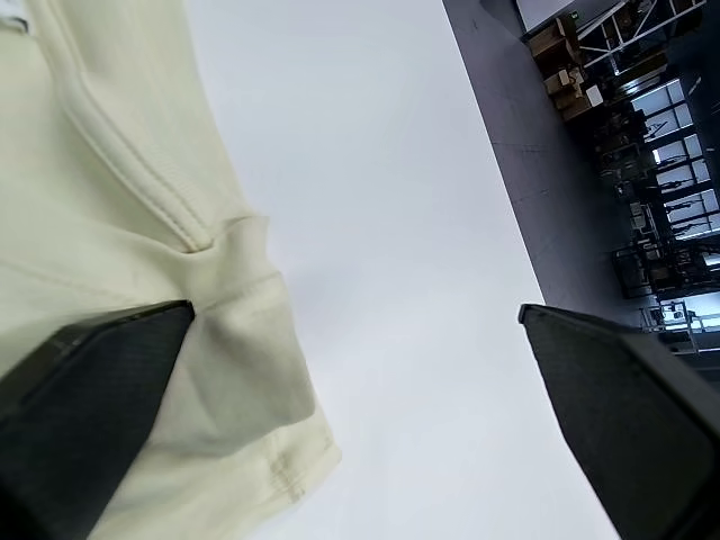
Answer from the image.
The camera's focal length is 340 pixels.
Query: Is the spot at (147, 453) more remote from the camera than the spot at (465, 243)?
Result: Nope.
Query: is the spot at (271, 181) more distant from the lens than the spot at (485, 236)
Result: Nope.
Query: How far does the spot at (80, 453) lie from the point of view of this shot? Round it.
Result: ~2 inches.
